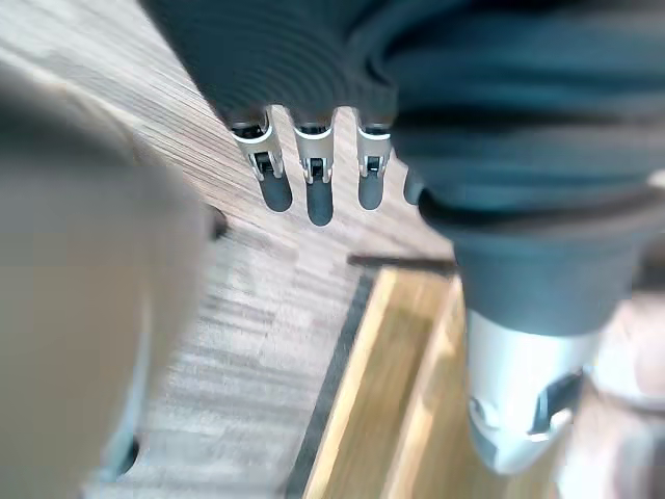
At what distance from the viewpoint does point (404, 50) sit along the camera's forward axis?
4.8cm

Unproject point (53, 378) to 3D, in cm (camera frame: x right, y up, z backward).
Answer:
(-12.4, -5.2, -13.4)

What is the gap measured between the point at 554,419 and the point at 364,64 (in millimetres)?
88

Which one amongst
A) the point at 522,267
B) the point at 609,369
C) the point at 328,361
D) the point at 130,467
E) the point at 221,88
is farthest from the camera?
the point at 328,361

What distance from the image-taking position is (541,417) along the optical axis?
0.07 metres

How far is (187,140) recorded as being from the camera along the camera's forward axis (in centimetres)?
48.1

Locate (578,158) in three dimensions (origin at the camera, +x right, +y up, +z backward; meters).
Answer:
(0.033, 0.014, -0.044)

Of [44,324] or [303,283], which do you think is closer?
[44,324]

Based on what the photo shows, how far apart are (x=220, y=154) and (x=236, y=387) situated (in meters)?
0.39

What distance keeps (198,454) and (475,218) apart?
615 mm

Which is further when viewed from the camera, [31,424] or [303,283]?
[303,283]

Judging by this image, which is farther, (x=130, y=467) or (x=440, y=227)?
(x=130, y=467)

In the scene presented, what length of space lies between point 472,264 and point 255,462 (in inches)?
24.93

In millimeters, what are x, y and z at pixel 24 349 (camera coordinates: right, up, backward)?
(-123, -36, -120)

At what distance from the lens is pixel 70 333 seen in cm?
14.3

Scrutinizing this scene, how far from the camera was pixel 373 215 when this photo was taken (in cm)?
63.8

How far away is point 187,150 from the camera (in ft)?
1.58

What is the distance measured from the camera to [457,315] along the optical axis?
1.255ft

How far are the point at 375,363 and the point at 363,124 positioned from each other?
0.47m

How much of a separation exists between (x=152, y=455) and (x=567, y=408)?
59.6 centimetres

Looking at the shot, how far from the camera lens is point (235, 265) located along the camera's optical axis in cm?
52.1

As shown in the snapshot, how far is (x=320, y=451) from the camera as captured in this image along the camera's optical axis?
0.51m

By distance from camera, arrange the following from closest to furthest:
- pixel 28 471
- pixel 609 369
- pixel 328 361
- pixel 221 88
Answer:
pixel 221 88 → pixel 28 471 → pixel 609 369 → pixel 328 361
